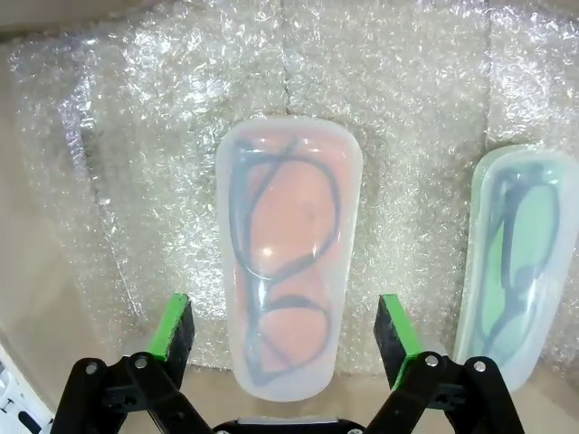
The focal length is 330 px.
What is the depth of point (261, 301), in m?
0.186
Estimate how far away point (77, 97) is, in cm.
14.3
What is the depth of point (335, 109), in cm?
14.6
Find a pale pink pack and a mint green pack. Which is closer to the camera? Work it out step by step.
Pale pink pack: pixel (288, 249), depth ≈ 17.3 cm
Mint green pack: pixel (511, 258), depth ≈ 14.0 cm
Depths: 14.0 < 17.3
Closer: mint green pack
